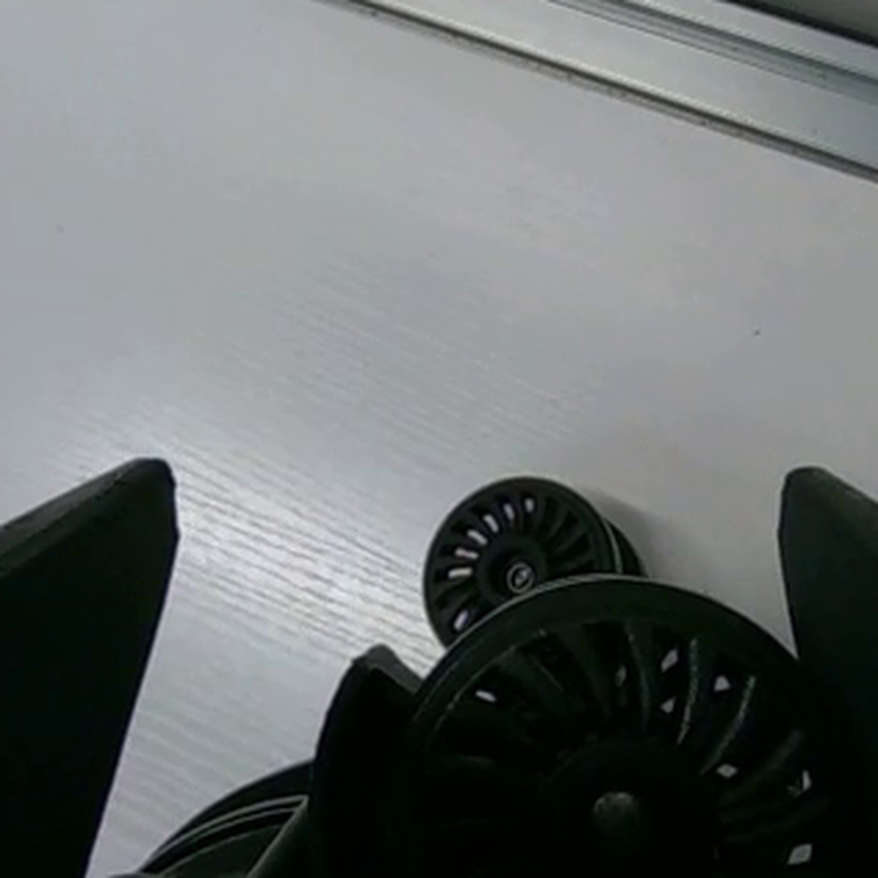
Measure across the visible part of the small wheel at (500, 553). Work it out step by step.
Real size ~ 4.9 cm
Edges: (424, 581), (601, 517)
Size in the image = sqrt((601 - 424)**2 + (581 - 517)**2) = 188 px
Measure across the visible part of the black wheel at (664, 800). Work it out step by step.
Real size ~ 4.3 cm
Edges: (408, 800), (837, 800)
Size in the image = 837 - 408 = 429 px
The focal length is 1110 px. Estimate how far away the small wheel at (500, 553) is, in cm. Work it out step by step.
Depth = focal length * real size / size in the image = 1110 * 4.9 / 188 = 28.9 cm
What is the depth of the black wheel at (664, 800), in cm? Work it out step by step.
Depth = focal length * real size / size in the image = 1110 * 4.3 / 429 = 11.1 cm
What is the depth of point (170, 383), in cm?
34.8
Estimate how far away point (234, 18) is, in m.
0.376
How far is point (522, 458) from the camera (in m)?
0.327
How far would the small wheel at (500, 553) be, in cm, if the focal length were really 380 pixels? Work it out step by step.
Depth = focal length * real size / size in the image = 380 * 4.9 / 188 = 9.9 cm
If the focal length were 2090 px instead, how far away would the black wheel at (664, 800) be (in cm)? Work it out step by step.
Depth = focal length * real size / size in the image = 2090 * 4.3 / 429 = 20.9 cm
